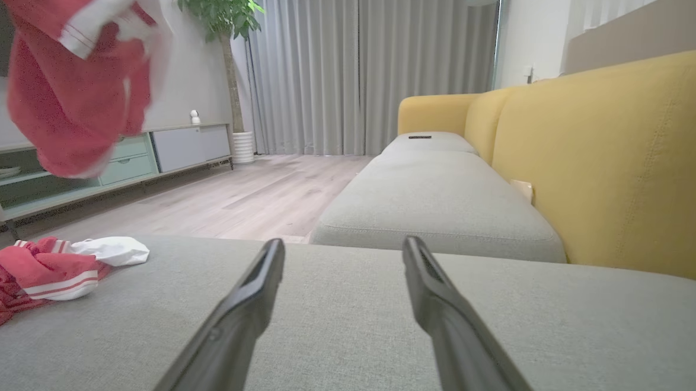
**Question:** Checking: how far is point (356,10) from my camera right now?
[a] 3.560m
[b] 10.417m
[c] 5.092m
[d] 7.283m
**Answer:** a

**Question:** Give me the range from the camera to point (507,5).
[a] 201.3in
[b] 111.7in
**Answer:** b

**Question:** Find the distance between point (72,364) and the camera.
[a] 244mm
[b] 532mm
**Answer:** a

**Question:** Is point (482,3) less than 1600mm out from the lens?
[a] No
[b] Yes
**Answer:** a

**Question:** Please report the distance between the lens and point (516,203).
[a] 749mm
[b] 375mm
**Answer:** a

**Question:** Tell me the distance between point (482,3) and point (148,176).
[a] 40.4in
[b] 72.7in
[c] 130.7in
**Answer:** c

